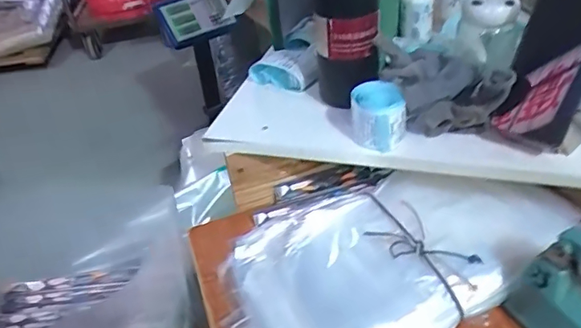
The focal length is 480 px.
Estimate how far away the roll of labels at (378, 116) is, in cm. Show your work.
Opposite edges: (378, 80), (378, 151)
Physical size ≈ 8.6 cm
Apparent size = 151 − 80 = 71 px
Distance from the camera = focal length × physical size / apparent size = 480 × 8.6 / 71 = 58.1 cm
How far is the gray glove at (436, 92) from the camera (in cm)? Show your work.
Opposite edges: (374, 42), (516, 79)
Physical size ≈ 17.7 cm
Apparent size = √((516 − 374)² + (79 − 42)²) = 147 px
Distance from the camera = focal length × physical size / apparent size = 480 × 17.7 / 147 = 57.8 cm
